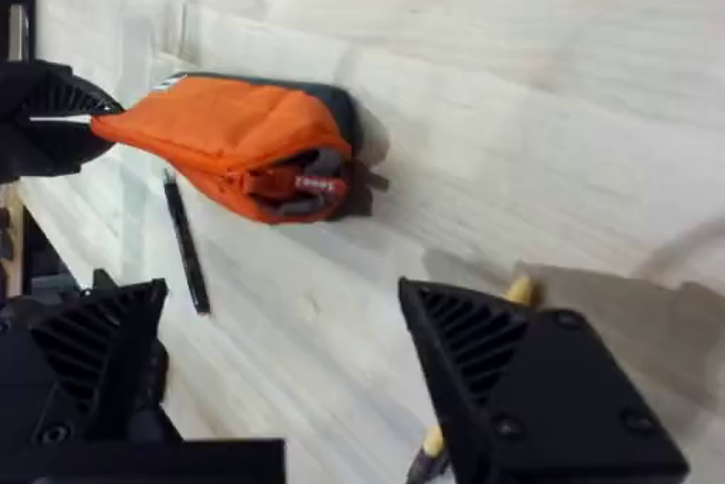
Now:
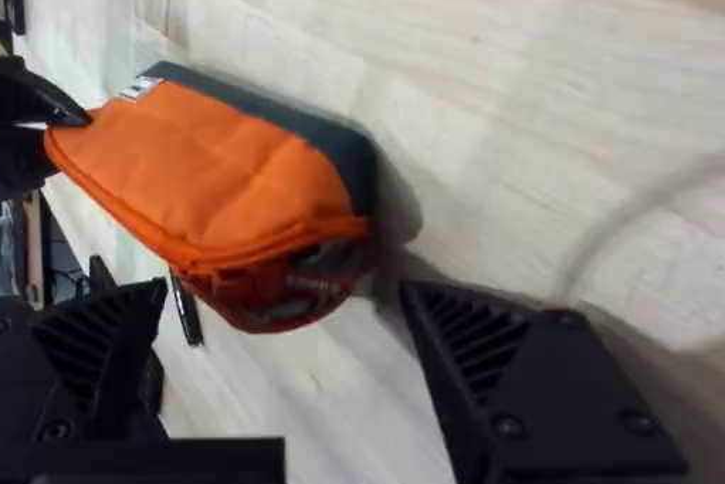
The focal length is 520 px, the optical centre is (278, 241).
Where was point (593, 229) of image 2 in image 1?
[497, 113]
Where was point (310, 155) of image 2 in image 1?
[308, 98]
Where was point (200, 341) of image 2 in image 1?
[207, 309]
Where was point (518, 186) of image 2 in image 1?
[450, 99]
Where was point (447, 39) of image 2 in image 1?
[398, 14]
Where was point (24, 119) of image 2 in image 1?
[73, 111]
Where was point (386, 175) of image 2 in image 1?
[362, 117]
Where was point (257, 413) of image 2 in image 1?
[261, 355]
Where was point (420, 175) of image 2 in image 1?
[386, 110]
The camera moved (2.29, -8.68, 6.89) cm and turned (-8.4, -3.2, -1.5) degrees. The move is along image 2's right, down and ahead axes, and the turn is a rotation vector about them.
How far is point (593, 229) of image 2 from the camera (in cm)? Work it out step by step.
Match in image 1: (497, 113)
Lens distortion: small
Corrected for the turn = (497, 113) rotated by (8.4, 3.2, 1.5) degrees = (549, 31)
Parallax in y = 31 - 229 = -198 px
Pixels from centre = 31 - 241 = -210 px
Depth = (focal length * move down - pixels from centre * move ahead) / parallax = (520 * (-8.68) - (-210) * 6.89) / (-198) = (-4513.6 - (-1446.9)) / (-198) = -3066.7 / (-198) = 15.5 cm
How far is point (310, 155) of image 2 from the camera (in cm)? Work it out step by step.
Match in image 1: (308, 98)
Lens distortion: small
Corrected for the turn = (308, 98) rotated by (8.4, 3.2, 1.5) degrees = (345, 12)
Parallax in y = 12 - 155 = -143 px
Pixels from centre = 12 - 241 = -229 px
Depth = (focal length * move down - pixels from centre * move ahead) / parallax = (520 * (-8.68) - (-229) * 6.89) / (-143) = (-4513.6 - (-1577.81)) / (-143) = -2935.79 / (-143) = 20.5 cm
